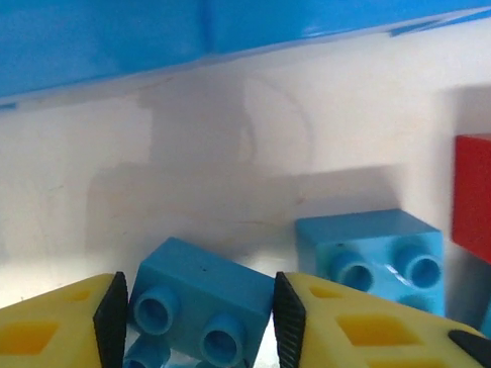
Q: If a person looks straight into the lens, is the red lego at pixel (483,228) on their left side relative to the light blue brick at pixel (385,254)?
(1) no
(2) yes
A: 2
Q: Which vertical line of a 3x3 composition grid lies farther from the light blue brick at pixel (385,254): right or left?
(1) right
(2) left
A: 2
